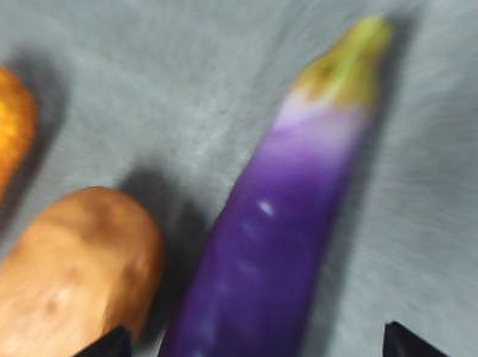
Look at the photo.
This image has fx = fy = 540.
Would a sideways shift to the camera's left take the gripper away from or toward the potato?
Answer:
Toward
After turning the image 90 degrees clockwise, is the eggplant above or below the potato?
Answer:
Below
